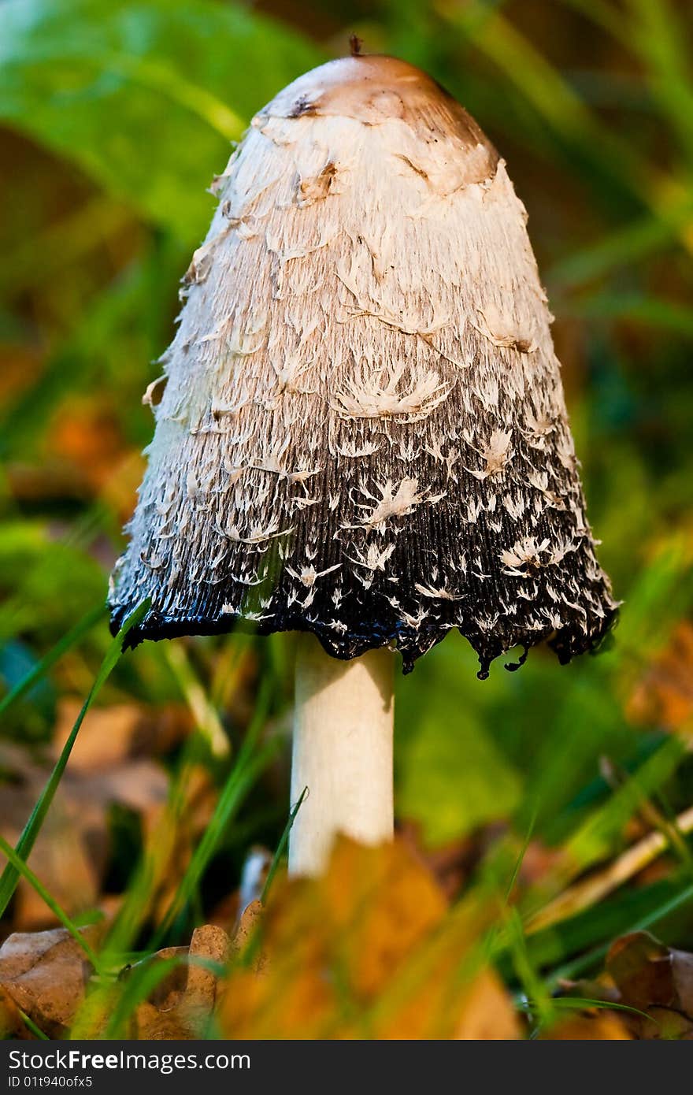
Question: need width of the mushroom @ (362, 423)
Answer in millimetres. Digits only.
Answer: 56

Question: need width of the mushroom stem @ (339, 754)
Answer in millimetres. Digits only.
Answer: 15

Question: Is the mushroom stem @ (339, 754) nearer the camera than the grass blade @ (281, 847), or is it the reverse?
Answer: grass blade

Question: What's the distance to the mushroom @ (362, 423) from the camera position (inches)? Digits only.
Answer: 9.0

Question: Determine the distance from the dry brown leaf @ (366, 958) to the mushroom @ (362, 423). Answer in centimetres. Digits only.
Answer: 7.4

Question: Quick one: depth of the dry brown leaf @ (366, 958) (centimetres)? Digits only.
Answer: 19.3

